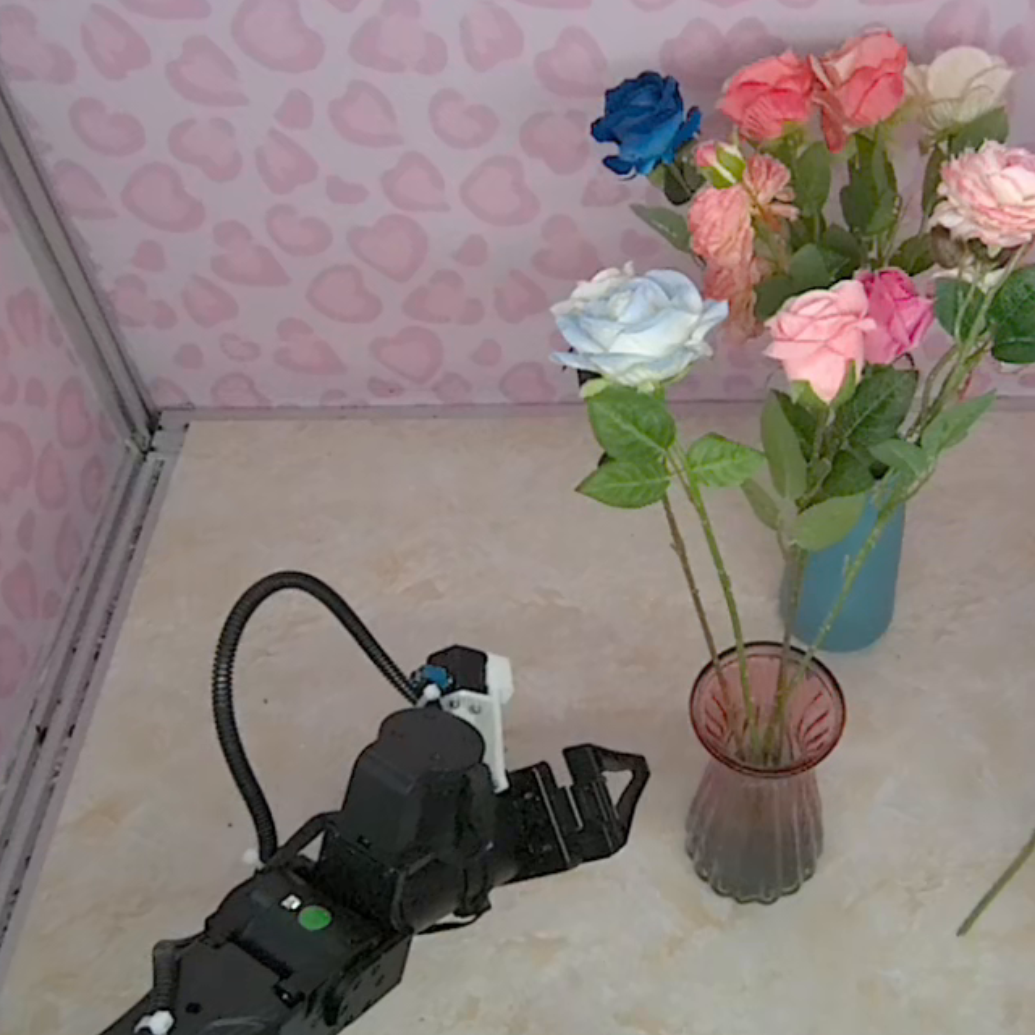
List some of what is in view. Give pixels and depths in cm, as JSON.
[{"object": "coral pink artificial rose", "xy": [765, 96], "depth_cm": 81.4}, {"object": "red ribbed glass vase", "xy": [764, 717], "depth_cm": 82.3}, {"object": "pink carnation spray stem", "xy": [728, 219], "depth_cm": 76.3}, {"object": "blue artificial rose", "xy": [649, 125], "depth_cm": 79.3}]
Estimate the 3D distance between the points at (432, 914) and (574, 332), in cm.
32.5
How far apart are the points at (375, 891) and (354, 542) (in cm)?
55.5
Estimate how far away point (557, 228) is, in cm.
110.7
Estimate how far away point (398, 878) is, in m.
0.611
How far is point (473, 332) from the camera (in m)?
1.199
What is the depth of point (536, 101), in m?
1.004
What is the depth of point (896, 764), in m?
0.977
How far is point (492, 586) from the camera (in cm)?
110.0
